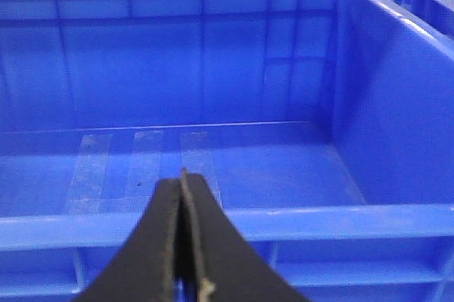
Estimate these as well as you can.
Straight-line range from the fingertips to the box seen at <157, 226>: 30 mm.
